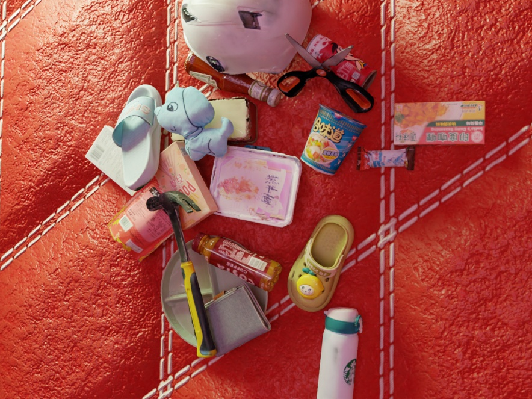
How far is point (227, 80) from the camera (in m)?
1.067
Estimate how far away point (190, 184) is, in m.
1.068
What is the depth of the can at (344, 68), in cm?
103.6
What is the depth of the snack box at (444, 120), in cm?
99.2
